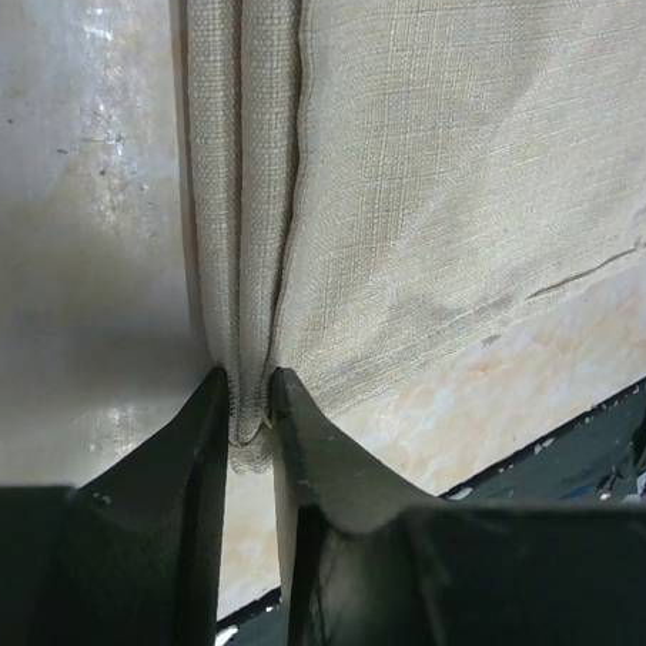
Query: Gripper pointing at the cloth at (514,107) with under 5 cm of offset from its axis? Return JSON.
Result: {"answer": false}
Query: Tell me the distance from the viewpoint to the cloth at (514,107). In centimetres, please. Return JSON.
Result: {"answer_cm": 16.8}
